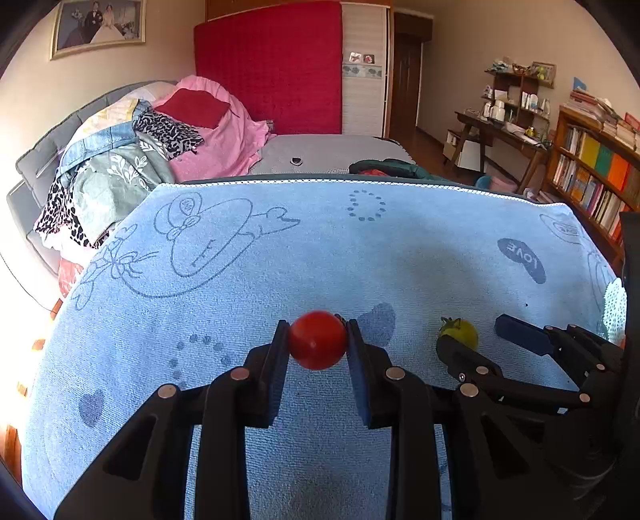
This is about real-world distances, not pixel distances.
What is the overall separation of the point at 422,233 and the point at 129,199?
30.61 inches

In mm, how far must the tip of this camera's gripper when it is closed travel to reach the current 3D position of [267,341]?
46

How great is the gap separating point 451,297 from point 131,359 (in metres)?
0.262

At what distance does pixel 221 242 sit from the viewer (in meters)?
0.227

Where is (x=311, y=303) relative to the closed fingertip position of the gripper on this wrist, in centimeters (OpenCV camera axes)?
(-0.5, -0.6, 5.1)

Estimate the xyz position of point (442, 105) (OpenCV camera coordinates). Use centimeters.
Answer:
(201.8, -256.4, 300.1)

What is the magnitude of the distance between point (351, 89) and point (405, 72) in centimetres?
253.6

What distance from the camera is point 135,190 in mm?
589

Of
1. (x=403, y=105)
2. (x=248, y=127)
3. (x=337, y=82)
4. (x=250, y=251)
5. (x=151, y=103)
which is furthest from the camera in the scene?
(x=403, y=105)

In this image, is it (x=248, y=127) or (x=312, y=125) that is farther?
(x=312, y=125)

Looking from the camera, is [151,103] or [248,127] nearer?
[151,103]

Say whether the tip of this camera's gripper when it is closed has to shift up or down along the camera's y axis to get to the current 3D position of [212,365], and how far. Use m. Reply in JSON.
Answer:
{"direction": "down", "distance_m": 0.032}

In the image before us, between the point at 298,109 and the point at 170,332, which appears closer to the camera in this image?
the point at 170,332

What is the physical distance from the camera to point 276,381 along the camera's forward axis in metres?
0.082

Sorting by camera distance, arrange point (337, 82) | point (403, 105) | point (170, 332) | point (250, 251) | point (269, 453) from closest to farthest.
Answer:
1. point (269, 453)
2. point (170, 332)
3. point (250, 251)
4. point (337, 82)
5. point (403, 105)

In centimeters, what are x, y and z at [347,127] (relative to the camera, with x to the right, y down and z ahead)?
(37.5, -171.0, 274.0)

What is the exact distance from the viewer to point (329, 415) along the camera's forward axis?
4.90 inches

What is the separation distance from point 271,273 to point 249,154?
4.674ft

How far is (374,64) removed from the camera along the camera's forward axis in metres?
2.233

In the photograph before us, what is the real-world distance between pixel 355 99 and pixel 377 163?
93.87 inches

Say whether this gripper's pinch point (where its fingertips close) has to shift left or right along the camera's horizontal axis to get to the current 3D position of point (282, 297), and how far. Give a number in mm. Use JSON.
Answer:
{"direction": "left", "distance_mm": 27}

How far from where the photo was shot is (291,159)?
136.5cm

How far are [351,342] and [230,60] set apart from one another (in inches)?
126.76

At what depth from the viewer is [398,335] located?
0.163m

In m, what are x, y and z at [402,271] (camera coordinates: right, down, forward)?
(0.074, 0.006, 0.207)

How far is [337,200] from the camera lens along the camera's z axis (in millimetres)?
294

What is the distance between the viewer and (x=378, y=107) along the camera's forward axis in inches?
101.98
